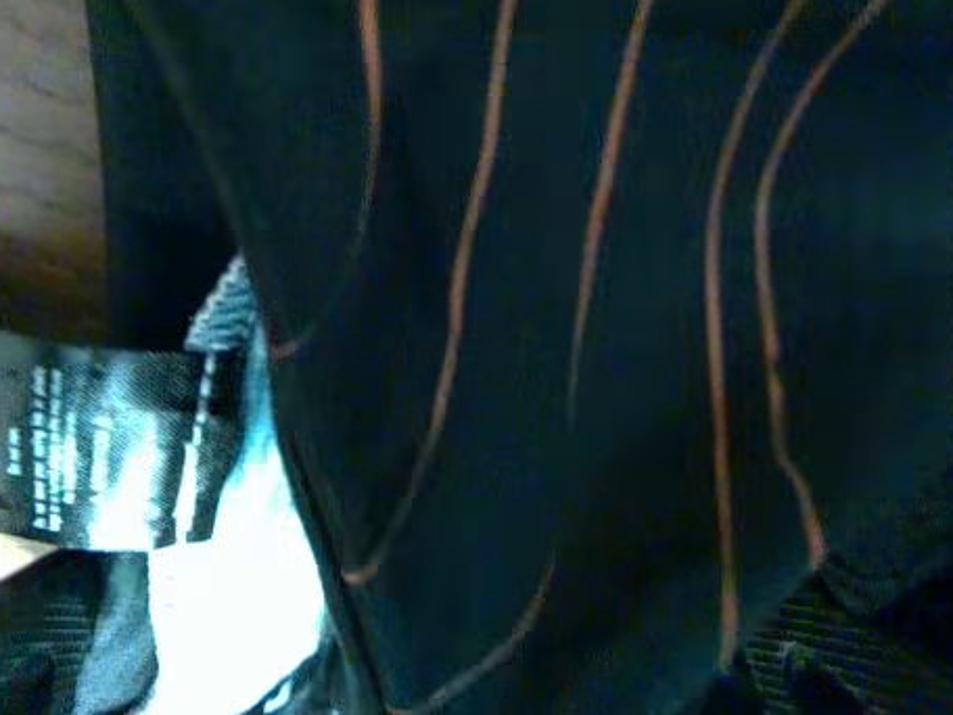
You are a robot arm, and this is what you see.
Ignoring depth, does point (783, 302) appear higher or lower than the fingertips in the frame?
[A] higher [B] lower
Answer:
A
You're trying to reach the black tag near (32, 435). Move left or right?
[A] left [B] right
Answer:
A
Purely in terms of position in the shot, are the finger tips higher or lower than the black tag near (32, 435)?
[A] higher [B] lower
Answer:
B
